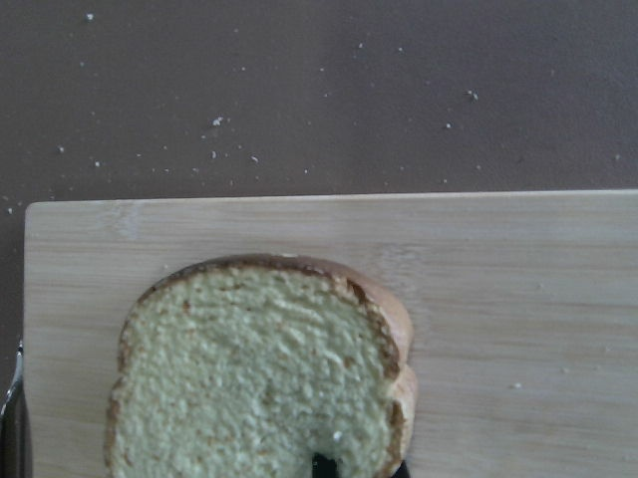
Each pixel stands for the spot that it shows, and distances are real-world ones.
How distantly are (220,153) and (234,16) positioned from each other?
59 millimetres

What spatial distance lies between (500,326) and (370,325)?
4.4cm

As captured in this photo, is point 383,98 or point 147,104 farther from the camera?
point 147,104

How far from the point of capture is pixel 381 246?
0.162 meters

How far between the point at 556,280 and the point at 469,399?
0.158ft

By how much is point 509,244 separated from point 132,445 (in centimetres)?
14.8

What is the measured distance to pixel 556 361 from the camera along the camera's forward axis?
0.479ft

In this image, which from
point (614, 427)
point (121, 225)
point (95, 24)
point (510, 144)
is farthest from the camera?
point (95, 24)

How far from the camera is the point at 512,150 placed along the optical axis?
0.165 meters

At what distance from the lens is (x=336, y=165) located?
0.182m

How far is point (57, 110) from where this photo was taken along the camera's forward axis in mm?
218

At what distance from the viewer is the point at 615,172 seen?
0.513 feet

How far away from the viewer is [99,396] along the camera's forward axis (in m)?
0.190

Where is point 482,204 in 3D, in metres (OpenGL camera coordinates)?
(0.054, 0.011, -0.154)

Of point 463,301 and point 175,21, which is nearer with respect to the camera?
point 463,301

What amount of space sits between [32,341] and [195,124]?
117 millimetres

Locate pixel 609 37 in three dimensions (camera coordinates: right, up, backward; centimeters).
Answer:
(10.0, 6.9, -15.8)

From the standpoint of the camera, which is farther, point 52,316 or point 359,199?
point 52,316

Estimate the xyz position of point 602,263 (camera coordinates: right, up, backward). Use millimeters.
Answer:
(88, -8, -144)

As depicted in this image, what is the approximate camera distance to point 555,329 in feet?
0.480

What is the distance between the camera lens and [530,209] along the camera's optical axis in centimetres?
15.0

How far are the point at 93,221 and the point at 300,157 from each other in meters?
0.091

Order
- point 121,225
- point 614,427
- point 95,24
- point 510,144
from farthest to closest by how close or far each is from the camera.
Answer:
point 95,24 > point 121,225 > point 510,144 > point 614,427
